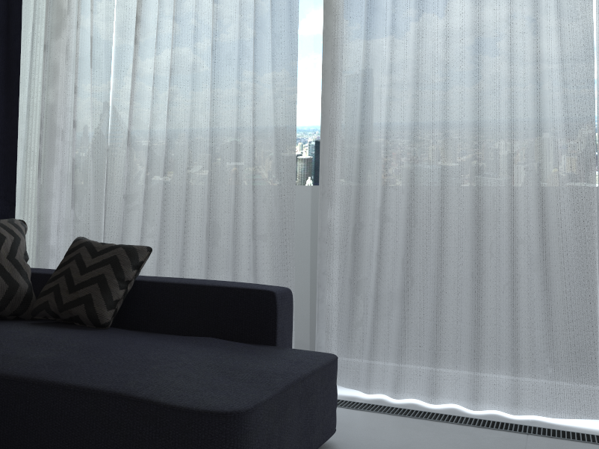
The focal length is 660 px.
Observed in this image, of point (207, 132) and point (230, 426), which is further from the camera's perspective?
point (207, 132)

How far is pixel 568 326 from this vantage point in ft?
8.86

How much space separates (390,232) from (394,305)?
12.5 inches

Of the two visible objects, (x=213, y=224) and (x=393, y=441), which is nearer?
(x=393, y=441)

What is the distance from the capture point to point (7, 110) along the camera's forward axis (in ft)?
12.3

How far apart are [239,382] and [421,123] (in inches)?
58.6

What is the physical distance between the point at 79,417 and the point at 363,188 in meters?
1.61

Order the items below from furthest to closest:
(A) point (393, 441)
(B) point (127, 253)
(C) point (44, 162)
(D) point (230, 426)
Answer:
(C) point (44, 162), (B) point (127, 253), (A) point (393, 441), (D) point (230, 426)

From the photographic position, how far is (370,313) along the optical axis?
9.77 ft

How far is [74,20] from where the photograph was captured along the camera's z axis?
3.67 metres

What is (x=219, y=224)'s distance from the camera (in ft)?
10.8

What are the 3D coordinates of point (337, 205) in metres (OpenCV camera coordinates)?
(0.17, -0.09, 3.04)

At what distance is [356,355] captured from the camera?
300 centimetres

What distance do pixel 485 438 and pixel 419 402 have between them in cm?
49

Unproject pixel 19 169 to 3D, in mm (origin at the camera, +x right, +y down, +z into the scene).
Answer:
(-1648, -319, 3806)

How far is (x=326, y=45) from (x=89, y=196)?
155 centimetres

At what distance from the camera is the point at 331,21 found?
3.18 metres

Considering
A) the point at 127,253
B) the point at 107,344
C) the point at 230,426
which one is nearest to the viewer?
the point at 230,426

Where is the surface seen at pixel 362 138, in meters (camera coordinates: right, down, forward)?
(0.28, -0.38, 2.93)

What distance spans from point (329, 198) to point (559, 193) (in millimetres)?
969

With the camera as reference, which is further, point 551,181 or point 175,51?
point 175,51

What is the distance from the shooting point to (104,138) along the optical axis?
3565 millimetres

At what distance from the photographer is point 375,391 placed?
2972mm
